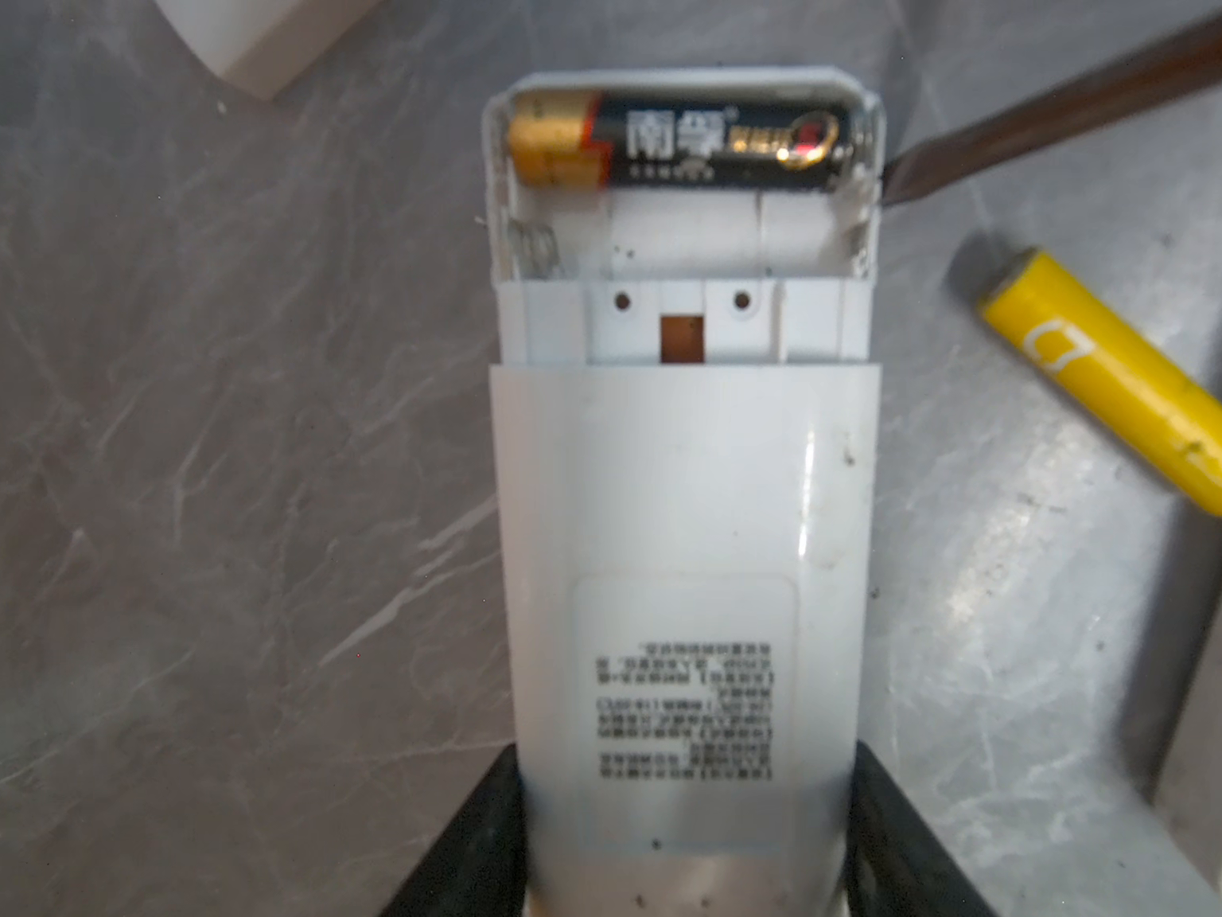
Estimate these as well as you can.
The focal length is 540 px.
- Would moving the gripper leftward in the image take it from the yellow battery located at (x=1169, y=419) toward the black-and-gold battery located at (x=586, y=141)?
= yes
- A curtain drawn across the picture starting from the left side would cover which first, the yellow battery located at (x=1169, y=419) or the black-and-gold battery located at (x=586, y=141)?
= the black-and-gold battery
